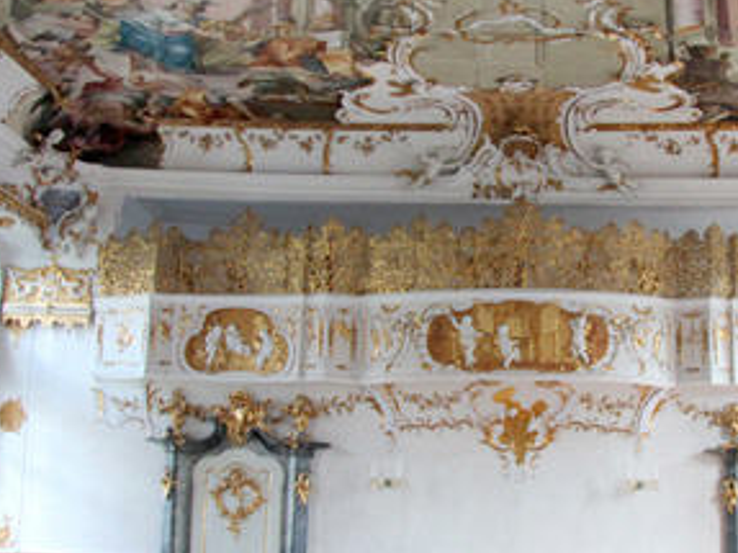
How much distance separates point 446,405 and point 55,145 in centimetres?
648

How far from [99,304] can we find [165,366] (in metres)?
1.35

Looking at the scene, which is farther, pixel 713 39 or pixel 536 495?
pixel 536 495

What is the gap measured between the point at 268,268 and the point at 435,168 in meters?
2.78

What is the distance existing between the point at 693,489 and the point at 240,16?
29.2 feet

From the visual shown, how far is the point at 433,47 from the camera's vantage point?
14.7m

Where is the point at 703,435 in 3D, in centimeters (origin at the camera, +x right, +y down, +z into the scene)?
(475, 228, 1664)

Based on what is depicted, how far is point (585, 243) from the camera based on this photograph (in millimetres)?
15827

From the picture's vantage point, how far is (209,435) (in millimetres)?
17414

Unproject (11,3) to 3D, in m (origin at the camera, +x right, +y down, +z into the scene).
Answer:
(-3.80, -2.93, 13.55)

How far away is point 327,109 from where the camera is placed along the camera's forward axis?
55.1 feet

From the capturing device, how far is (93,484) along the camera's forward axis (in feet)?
58.6

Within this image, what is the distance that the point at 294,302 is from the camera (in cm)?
1663

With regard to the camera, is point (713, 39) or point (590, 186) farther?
point (590, 186)

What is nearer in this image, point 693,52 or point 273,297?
point 693,52

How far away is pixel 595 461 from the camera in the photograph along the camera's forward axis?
55.1 feet

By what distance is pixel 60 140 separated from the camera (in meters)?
17.2

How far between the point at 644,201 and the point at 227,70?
6242 millimetres

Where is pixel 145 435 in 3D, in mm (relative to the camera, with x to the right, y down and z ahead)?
(-3132, 2264, 17532)

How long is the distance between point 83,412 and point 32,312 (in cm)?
162

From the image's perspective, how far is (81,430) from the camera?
58.8 ft
